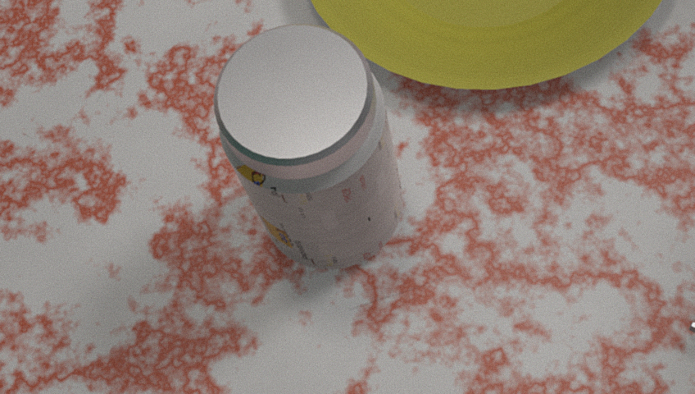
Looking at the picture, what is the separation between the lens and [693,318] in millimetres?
427

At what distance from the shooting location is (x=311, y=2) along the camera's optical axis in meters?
0.513

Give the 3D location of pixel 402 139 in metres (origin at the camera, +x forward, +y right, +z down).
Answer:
(0.477, 0.025, -0.026)

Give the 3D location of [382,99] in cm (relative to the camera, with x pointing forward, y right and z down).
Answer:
(38.6, 1.3, -3.6)

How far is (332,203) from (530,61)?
13.5 centimetres

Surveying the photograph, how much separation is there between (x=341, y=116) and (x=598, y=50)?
157 mm

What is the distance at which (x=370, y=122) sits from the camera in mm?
371

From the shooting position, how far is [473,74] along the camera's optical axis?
469 mm

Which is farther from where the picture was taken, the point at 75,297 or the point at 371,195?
the point at 75,297

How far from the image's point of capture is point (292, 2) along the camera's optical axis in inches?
20.27

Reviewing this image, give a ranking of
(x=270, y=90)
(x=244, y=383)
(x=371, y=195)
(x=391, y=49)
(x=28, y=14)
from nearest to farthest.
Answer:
(x=270, y=90) → (x=371, y=195) → (x=244, y=383) → (x=391, y=49) → (x=28, y=14)

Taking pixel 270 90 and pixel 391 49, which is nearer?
pixel 270 90

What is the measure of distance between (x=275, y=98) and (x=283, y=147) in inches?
0.78

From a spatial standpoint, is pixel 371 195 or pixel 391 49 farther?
pixel 391 49

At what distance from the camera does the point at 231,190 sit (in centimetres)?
47.8

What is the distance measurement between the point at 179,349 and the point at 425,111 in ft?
0.506

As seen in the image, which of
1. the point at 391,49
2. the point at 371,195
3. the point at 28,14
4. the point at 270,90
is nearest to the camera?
the point at 270,90

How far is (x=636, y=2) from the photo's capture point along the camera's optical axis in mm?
473

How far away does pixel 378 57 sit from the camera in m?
0.477

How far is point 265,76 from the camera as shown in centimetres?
37.4

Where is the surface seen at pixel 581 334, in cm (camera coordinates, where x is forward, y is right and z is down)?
(43.0, 9.7, 5.7)

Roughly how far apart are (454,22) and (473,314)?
0.143m

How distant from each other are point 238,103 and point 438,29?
151 millimetres
